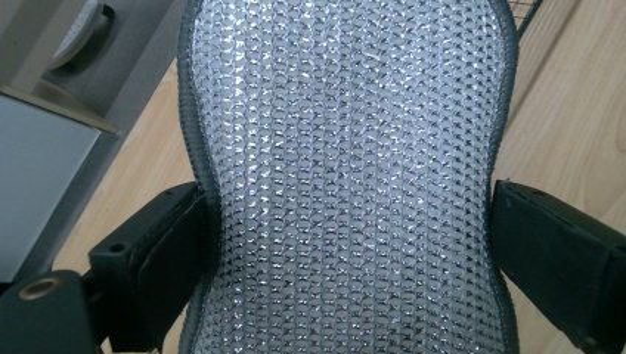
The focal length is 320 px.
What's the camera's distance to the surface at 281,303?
Somewhere near 80 millimetres.
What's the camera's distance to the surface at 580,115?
Somewhere near 237 millimetres.
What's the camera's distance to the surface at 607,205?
Somewhere near 219 millimetres.
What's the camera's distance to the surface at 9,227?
Somewhere near 1174 millimetres.
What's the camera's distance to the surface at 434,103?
Somewhere near 79 millimetres.
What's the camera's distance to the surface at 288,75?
Somewhere near 78 millimetres.
